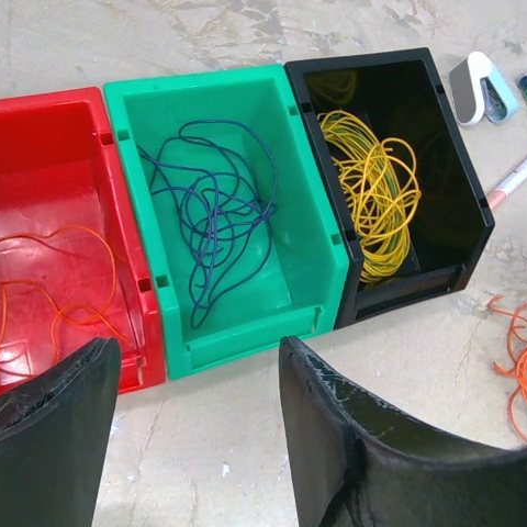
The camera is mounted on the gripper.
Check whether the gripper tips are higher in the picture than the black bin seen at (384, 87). No.
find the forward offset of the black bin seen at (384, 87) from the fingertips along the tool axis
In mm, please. Still 275 millimetres.
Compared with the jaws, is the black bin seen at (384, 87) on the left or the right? Going by the photo, right.
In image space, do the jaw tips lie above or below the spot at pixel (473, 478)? In the 2D image, the jaw tips are above the spot at pixel (473, 478).
